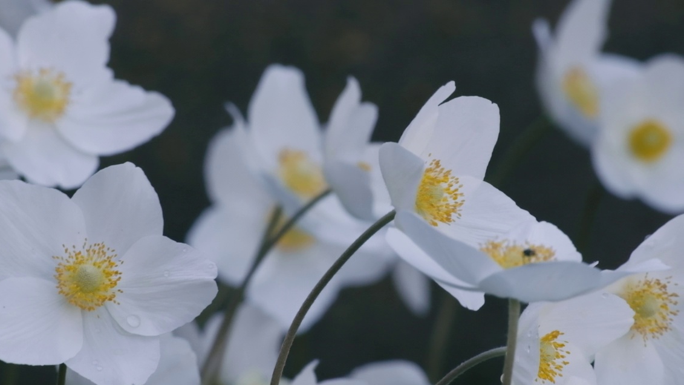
The span of the flower center disc at (88,275) from edge to edge is 0.7 inches.
The depth of the flower stem at (304,311) is 11.5 inches.
A straight line from the flower center disc at (88,275) to the flower stem at (304,311) would be 2.2 inches long.
